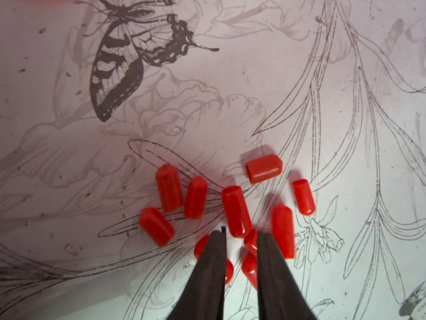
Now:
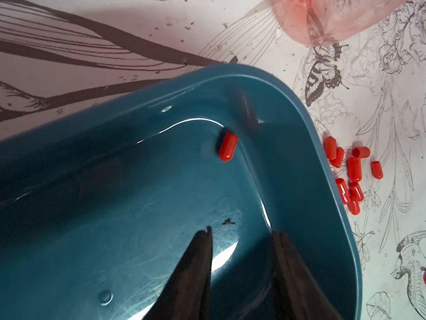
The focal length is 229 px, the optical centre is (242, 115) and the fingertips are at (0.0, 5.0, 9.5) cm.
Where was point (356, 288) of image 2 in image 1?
out of view
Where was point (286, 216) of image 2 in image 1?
out of view
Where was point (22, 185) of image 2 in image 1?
out of view
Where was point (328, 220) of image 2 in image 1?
out of view
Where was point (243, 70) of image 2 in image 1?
out of view
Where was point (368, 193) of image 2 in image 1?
[307, 232]
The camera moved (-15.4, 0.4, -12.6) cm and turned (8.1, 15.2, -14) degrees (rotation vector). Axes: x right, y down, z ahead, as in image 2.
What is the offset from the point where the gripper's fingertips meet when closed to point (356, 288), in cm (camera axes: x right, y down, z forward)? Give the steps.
In image 1: out of view, so can't triangulate
Estimated depth ≈ 12.8 cm
Right of the camera ≈ 6.4 cm
Down from the camera ≈ 9.1 cm
Offset = (right, down, depth) − fingertips = (6.4, 9.1, 12.8) − (0.0, 5.0, 9.5) = (6.4, 4.1, 3.3) cm
Between the fingers? no
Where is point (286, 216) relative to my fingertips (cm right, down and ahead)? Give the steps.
In image 1: out of view, so can't triangulate
Estimated depth ≈ 16.9 cm
Right of the camera ≈ 3.3 cm
Down from the camera ≈ 7.0 cm
Offset = (right, down, depth) − fingertips = (3.3, 7.0, 16.9) − (0.0, 5.0, 9.5) = (3.3, 2.0, 7.4) cm
Between the fingers? no
